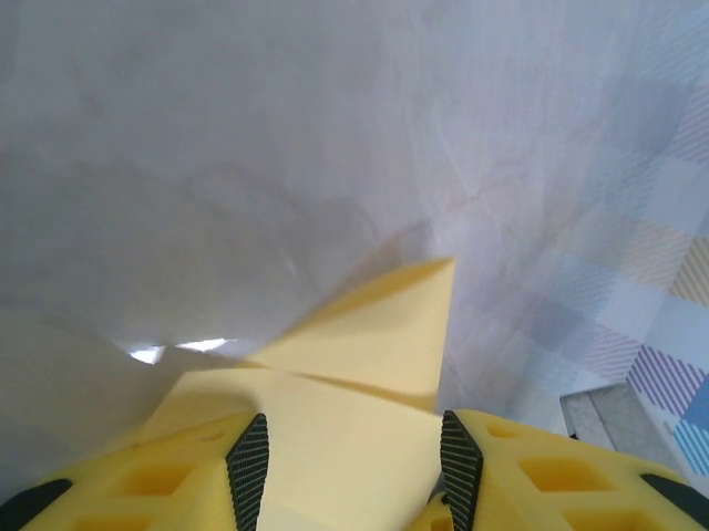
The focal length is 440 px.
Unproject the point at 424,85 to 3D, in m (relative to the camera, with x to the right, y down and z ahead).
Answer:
(0.016, -0.037, 0.089)

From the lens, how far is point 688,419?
625 millimetres

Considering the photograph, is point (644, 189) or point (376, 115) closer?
point (376, 115)

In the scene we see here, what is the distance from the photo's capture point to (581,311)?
0.852 ft

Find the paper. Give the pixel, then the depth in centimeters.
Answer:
(366, 354), 11.3 centimeters

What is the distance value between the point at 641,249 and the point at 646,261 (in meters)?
0.039

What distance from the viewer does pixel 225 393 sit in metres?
0.084

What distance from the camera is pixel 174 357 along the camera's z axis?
73 mm

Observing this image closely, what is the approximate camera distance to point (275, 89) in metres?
0.066

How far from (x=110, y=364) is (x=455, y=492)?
0.065m

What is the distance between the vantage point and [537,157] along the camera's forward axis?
138mm

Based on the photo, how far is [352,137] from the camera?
0.265ft

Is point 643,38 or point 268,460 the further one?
point 643,38

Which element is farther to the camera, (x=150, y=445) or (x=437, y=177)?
(x=437, y=177)

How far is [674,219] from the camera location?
0.363m

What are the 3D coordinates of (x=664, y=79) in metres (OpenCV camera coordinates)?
(0.143, -0.085, 0.195)

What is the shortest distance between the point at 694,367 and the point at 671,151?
19.59 inches

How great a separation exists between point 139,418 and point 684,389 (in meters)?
0.768
